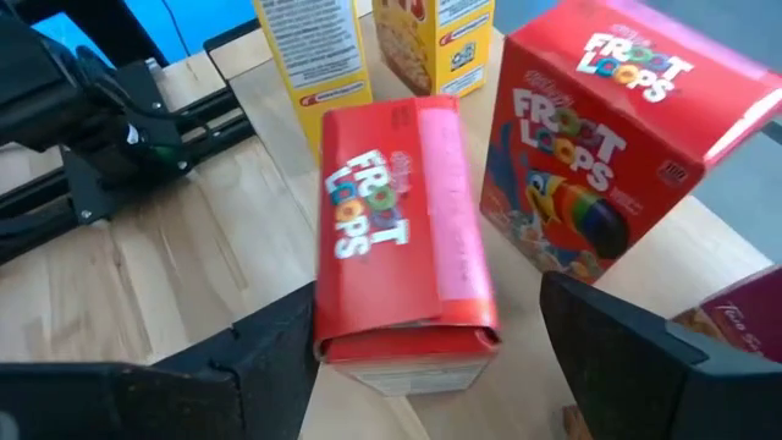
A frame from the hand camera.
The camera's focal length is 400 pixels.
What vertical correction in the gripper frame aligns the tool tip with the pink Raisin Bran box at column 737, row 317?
2.7 centimeters down
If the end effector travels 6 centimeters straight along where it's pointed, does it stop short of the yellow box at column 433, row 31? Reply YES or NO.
YES
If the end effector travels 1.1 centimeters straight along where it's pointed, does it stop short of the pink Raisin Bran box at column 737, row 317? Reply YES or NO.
YES
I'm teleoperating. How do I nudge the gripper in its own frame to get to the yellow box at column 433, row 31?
0.8 centimeters right; 7.7 centimeters up; 13.8 centimeters forward
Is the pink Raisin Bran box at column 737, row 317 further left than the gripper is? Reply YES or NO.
NO
